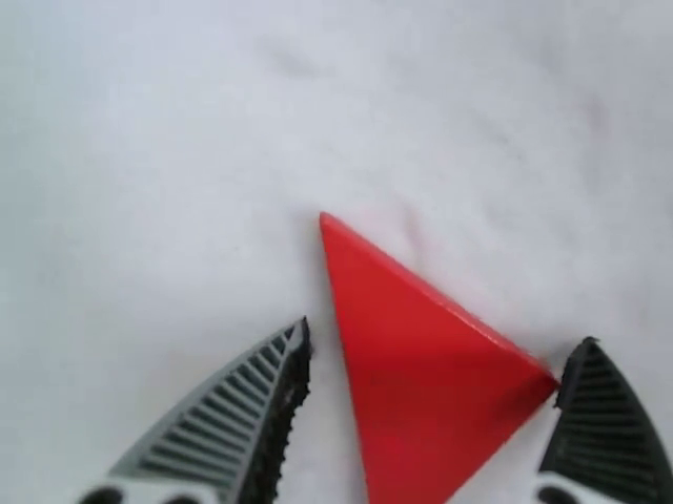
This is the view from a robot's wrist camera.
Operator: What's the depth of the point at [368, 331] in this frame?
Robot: Its depth is about 10.6 cm.
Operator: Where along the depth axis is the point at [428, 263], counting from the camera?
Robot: That's 10.9 cm.
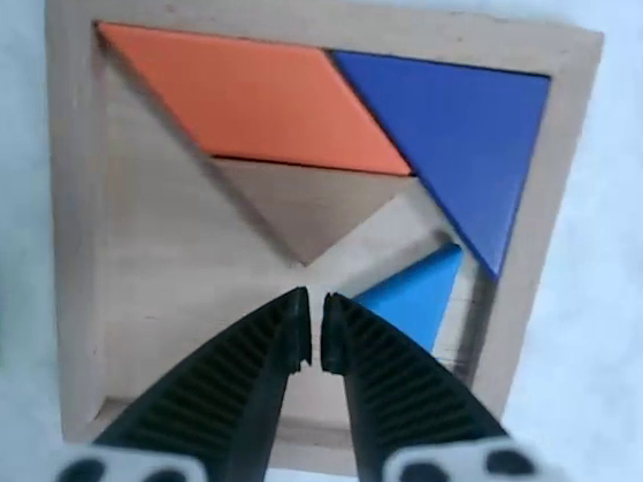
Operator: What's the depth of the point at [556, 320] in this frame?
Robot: Its depth is about 14.3 cm.
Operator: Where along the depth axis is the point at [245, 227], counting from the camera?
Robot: That's 13.6 cm.
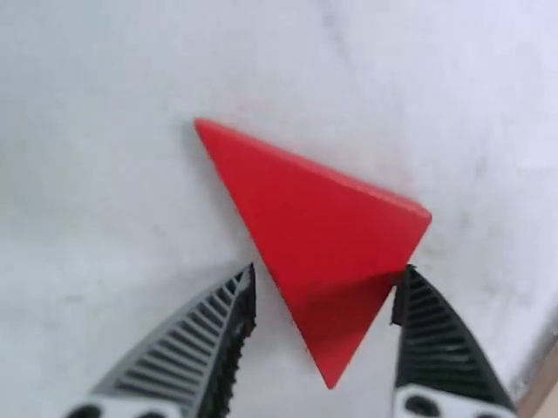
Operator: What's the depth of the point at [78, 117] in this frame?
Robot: Its depth is about 10.7 cm.
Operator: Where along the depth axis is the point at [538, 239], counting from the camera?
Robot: That's 11.8 cm.
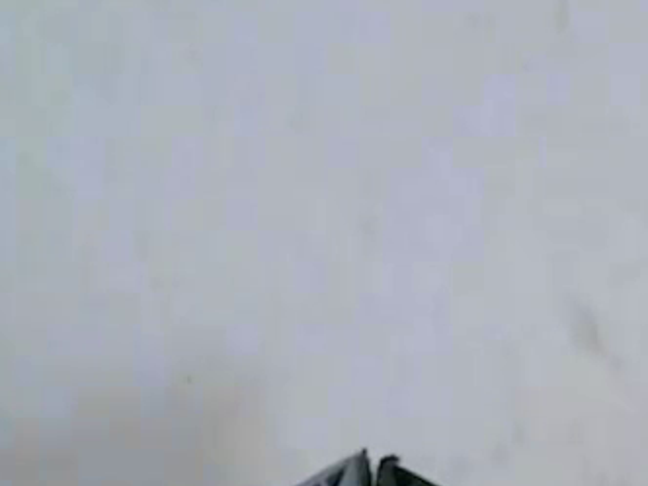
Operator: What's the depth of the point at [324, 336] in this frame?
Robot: Its depth is about 16.3 cm.
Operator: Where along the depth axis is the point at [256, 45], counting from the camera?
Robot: That's 18.6 cm.
